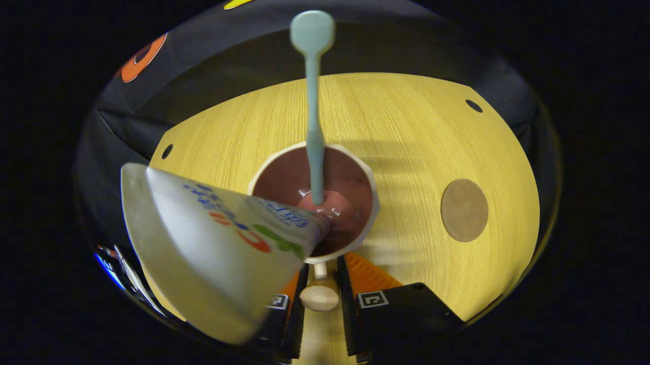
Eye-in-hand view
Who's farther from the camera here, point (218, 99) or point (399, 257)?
Point (218, 99)

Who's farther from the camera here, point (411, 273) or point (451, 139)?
Point (451, 139)

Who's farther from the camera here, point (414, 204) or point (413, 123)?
Point (413, 123)

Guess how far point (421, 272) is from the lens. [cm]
About 14 cm

